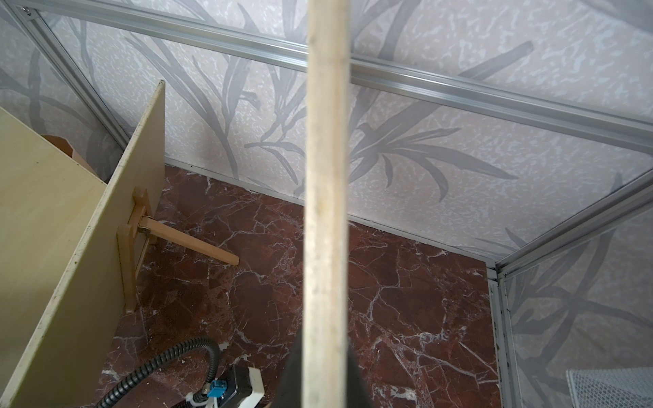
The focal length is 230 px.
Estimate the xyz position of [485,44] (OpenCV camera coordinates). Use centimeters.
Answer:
(21.8, -20.5, 32.4)

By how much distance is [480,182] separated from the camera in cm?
48.9

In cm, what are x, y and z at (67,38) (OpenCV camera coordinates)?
(-59.8, -35.7, 51.0)

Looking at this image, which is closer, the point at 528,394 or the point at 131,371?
the point at 131,371

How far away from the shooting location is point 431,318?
0.537m

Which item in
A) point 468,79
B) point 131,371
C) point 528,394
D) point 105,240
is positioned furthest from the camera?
point 528,394

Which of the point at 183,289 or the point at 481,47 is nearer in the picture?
the point at 481,47

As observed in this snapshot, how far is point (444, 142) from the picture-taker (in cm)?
44.8

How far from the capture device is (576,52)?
0.305 m

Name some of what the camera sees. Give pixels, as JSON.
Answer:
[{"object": "pale plywood board", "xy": [325, 177]}]

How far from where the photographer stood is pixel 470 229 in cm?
59.7

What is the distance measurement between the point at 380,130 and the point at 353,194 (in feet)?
0.652

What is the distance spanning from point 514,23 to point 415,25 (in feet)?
0.389

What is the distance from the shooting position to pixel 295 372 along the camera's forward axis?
6.8 cm

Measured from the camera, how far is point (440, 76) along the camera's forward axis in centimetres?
35.2

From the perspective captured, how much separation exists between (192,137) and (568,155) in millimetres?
834

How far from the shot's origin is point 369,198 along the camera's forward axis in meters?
0.623

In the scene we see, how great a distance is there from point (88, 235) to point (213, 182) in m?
0.464
